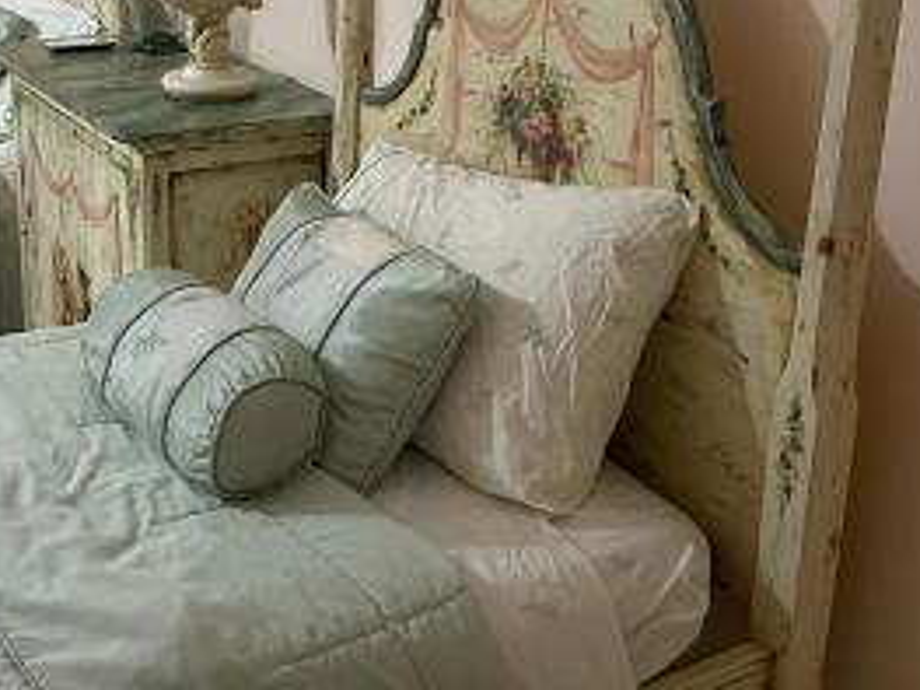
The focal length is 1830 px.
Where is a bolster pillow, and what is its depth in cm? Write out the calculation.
Position in the image: (204, 383)
Endpoints: (99, 299), (309, 464)
Apparent size = sqrt((309 - 99)^2 + (464 - 299)^2) = 267 px
Real size: about 32.2 cm
Depth = focal length * real size / apparent size = 1830 * 32.2 / 267 = 220.7 cm
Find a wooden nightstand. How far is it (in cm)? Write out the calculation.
Position in the image: (145, 173)
Endpoints: (22, 194), (327, 138)
Apparent size = sqrt((327 - 22)^2 + (194 - 138)^2) = 310 px
Real size: about 50.7 cm
Depth = focal length * real size / apparent size = 1830 * 50.7 / 310 = 299.3 cm
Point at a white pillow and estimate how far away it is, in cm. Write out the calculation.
Position in the image: (533, 313)
Endpoints: (501, 176), (571, 509)
Apparent size = sqrt((571 - 501)^2 + (509 - 176)^2) = 340 px
Real size: about 41.6 cm
Depth = focal length * real size / apparent size = 1830 * 41.6 / 340 = 223.9 cm
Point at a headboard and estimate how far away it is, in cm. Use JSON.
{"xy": [613, 110], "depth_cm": 233.2}
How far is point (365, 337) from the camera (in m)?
2.247
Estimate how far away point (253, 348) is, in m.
2.200
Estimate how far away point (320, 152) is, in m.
3.029
